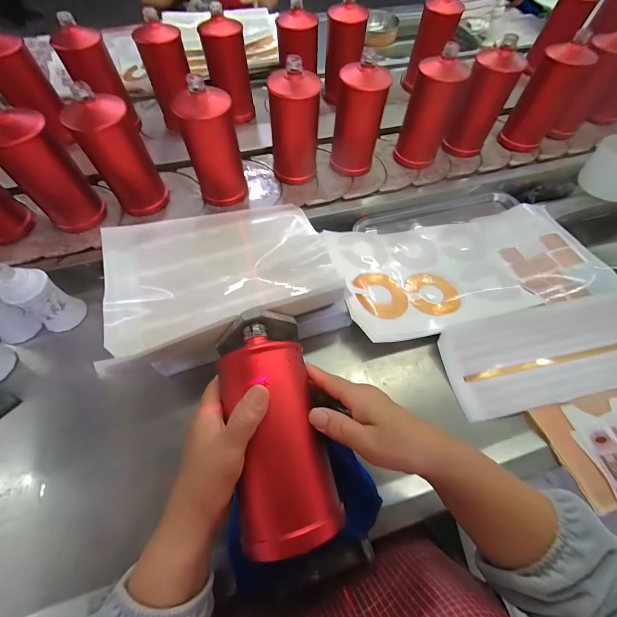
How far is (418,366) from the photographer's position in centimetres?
42.0

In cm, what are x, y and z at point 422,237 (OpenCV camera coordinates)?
(21.7, -13.4, 55.0)

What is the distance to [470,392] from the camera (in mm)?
396

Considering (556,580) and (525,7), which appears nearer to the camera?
(556,580)

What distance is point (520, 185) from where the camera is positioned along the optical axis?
0.61 metres

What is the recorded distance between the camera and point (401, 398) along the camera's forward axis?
0.40 m

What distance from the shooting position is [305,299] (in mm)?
348

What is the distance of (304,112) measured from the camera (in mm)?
491

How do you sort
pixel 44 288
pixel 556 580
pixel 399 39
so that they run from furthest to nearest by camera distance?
pixel 399 39 → pixel 44 288 → pixel 556 580

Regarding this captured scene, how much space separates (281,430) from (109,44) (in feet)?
3.96

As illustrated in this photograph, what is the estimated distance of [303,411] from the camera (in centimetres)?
26.8

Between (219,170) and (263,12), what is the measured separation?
2.244 feet

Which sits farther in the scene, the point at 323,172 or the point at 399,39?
the point at 399,39

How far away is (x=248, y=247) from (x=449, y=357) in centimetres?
34.9

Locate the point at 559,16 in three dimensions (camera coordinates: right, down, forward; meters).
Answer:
(0.619, -0.722, 0.717)

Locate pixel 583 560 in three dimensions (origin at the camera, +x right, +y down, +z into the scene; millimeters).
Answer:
(205, 189, 217)

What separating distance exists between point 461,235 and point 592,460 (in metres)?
0.37

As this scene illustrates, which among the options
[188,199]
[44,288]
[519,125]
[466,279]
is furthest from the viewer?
[519,125]

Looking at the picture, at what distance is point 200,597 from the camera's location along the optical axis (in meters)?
0.22

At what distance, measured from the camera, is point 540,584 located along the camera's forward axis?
0.734 ft

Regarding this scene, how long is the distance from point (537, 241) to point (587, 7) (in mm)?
671

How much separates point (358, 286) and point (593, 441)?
347mm

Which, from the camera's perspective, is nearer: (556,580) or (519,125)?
(556,580)
